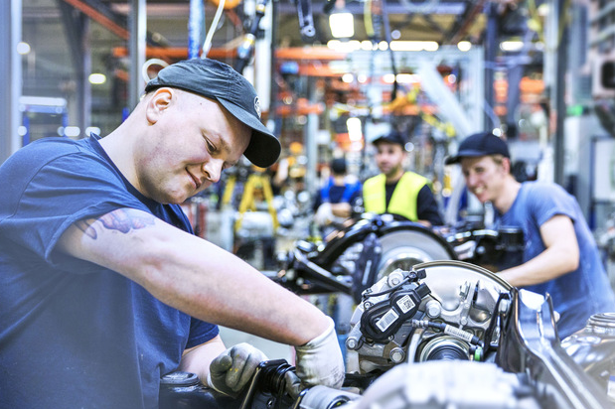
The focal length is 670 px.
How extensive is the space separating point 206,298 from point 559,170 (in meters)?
5.93

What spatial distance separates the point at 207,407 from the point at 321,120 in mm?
15226

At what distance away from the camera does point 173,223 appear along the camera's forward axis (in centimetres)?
163

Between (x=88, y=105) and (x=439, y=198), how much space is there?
16.3 feet

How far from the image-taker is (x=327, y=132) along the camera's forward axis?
12043 millimetres

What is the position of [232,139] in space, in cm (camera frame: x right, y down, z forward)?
(-16, -14, 141)

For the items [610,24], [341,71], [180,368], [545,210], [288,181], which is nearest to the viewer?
[180,368]

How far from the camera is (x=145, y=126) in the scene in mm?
1377

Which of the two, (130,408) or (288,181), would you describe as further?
(288,181)

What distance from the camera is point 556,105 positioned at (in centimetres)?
644

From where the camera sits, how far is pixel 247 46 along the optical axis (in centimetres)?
298

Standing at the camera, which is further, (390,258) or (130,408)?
(390,258)

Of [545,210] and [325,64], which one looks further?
[325,64]

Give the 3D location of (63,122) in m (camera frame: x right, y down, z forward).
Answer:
(-2.44, -0.82, 6.73)

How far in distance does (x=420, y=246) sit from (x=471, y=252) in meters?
0.23

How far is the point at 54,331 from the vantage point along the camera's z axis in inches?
48.7

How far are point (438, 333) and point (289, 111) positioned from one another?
12914 millimetres

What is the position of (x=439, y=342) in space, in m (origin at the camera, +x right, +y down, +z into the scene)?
(0.28, 0.29, 1.39)

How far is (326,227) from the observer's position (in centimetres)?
723

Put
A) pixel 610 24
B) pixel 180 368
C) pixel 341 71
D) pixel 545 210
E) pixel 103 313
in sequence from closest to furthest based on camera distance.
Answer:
pixel 103 313, pixel 180 368, pixel 545 210, pixel 610 24, pixel 341 71

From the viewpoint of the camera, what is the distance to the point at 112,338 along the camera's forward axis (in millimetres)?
1288

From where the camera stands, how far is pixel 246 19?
3550 millimetres

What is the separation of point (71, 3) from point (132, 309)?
668 cm
